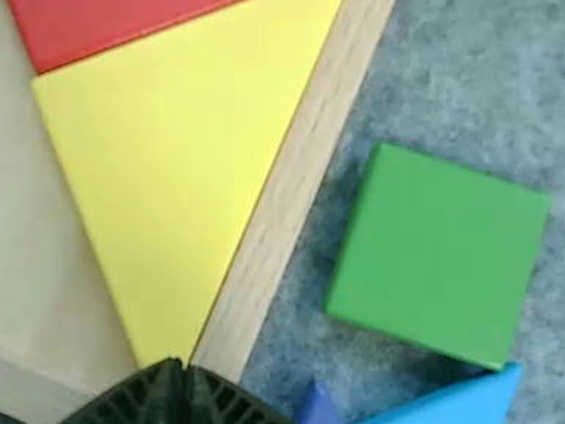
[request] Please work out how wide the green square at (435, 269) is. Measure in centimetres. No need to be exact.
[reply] Probably around 4 centimetres.
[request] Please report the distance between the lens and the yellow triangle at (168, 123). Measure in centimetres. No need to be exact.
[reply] Depth: 13 centimetres.
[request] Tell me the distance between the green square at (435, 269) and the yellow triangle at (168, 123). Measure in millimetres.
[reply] The distance is about 58 millimetres.
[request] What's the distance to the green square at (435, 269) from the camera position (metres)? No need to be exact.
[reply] I'd estimate 0.13 metres.
